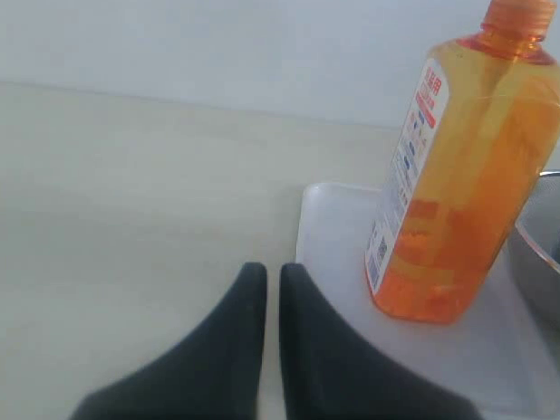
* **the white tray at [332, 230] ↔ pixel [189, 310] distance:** 17 cm
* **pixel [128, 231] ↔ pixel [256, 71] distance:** 34 cm
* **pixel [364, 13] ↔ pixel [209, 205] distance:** 34 cm
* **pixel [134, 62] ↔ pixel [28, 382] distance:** 49 cm
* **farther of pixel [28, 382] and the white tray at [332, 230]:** The white tray at [332, 230]
